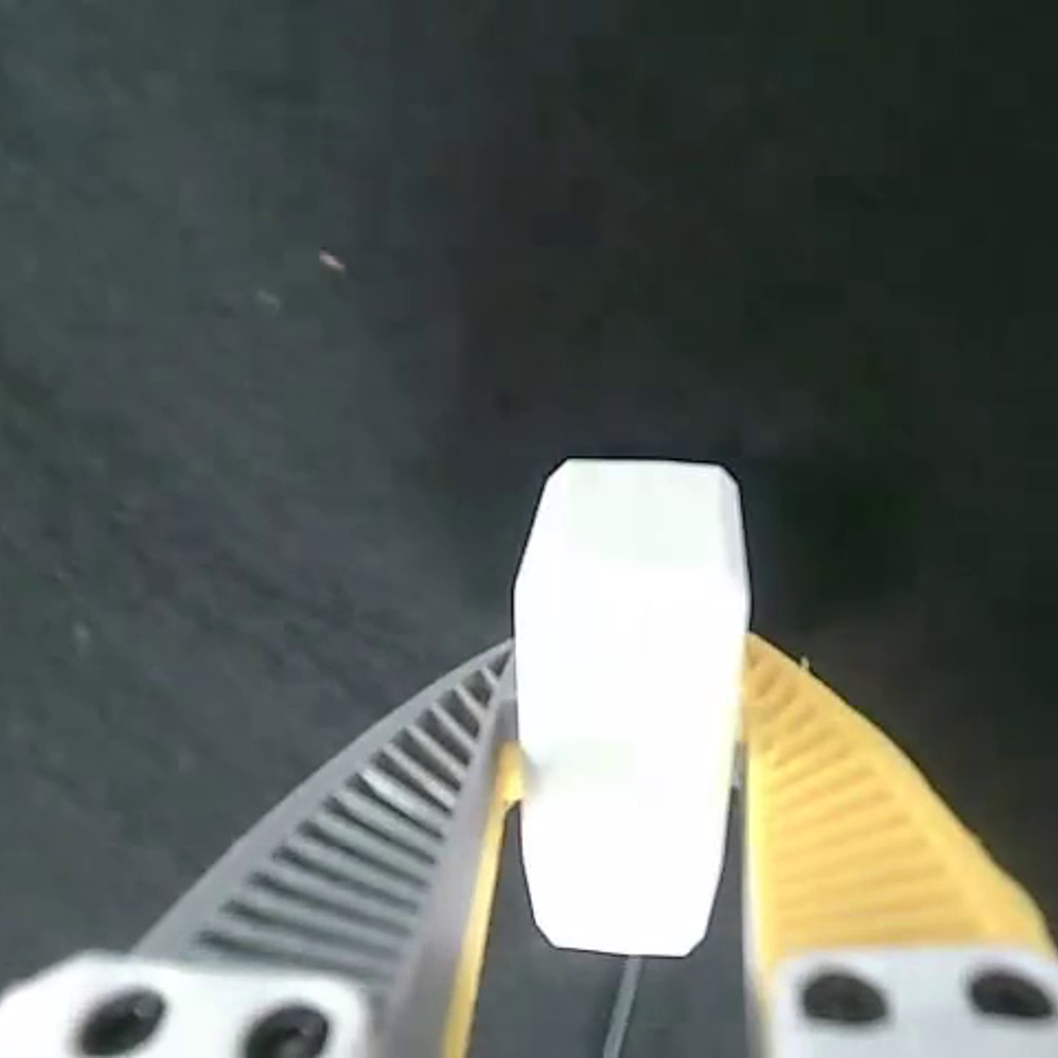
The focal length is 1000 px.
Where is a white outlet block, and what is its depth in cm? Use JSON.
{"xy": [633, 578], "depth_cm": 9.5}
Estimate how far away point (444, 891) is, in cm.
8.9
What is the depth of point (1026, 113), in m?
0.101
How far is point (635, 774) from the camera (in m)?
0.107
